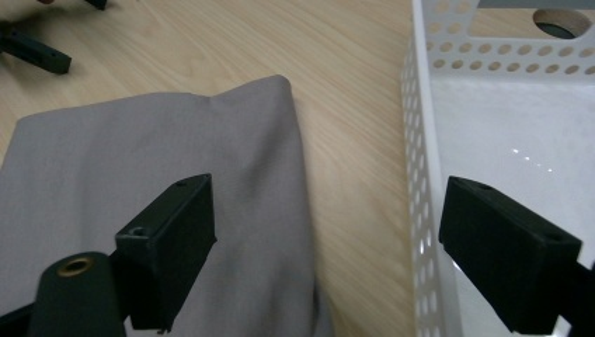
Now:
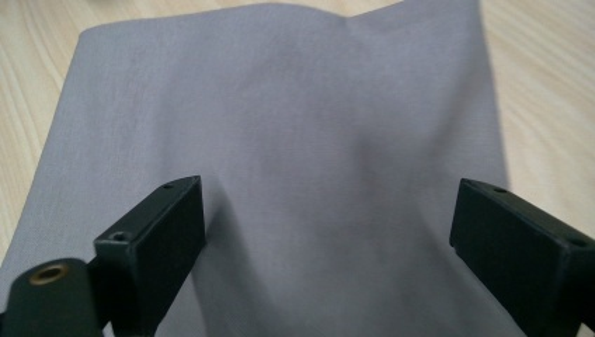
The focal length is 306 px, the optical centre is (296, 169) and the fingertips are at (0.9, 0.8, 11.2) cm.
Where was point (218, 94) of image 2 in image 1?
[120, 155]
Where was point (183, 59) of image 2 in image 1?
[97, 134]
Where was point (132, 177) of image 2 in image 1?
[60, 219]
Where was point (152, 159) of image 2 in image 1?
[75, 204]
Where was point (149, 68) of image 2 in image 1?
[72, 141]
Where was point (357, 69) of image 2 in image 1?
[211, 131]
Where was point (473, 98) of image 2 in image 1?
[283, 141]
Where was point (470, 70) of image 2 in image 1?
[280, 125]
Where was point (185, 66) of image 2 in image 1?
[99, 139]
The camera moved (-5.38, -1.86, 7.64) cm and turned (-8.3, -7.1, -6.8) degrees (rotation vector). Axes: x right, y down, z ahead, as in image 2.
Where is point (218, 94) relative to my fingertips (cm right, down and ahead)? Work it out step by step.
Match in image 1: (120, 155)
Lens distortion: small
With the camera's turn undone = (120, 155) rotated by (8.3, 7.1, 6.8) degrees = (169, 94)
Disparity in x = 169 - 218 = -49 px
Pixels from centre = 169 - 296 = -127 px
Depth = (focal length * move right - pixels from centre * move ahead) / disparity = (306 * (-5.38) - (-127) * 7.64) / (-49) = (-1646.28 - (-970.28)) / (-49) = -676 / (-49) = 13.8 cm
Right of the camera = (x - centre x) * depth / focal length = (218 - 296) * 13.8 / 306 = -3.5 cm
Down from the camera = (y - centre y) * depth / focal length = (94 - 169) * 13.8 / 306 = -3.4 cm
From the fingertips = (right, down, depth) - fingertips = (-3.5, -3.4, 13.8) - (0.9, 0.8, 11.2) = (-4.4, -4.2, 2.6) cm
Between the fingers? no
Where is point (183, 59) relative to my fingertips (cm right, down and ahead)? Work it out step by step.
Match in image 1: (97, 134)
Lens distortion: small, but the point shifts too little to triangulate reliably
Estimated depth: about 14.9 cm
Right of the camera = (x - centre x) * depth / focal length = (183 - 296) * 14.9 / 306 = -5.5 cm
Down from the camera = (y - centre y) * depth / focal length = (59 - 169) * 14.9 / 306 = -5.4 cm
From the fingertips = (right, down, depth) - fingertips = (-5.5, -5.4, 14.9) - (0.9, 0.8, 11.2) = (-6.4, -6.2, 3.7) cm
Between the fingers? no
